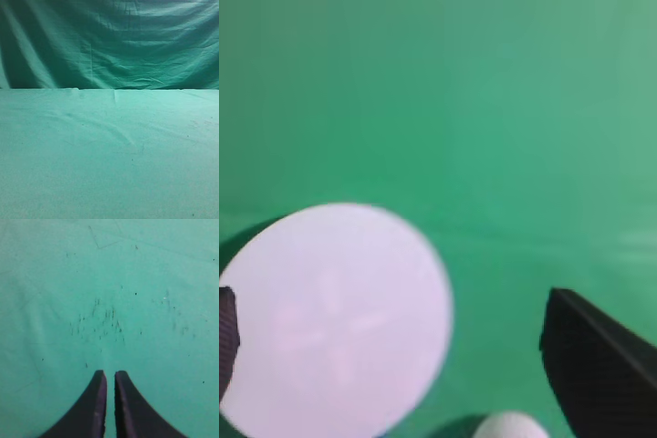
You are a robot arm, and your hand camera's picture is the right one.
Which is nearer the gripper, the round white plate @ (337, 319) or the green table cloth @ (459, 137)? round white plate
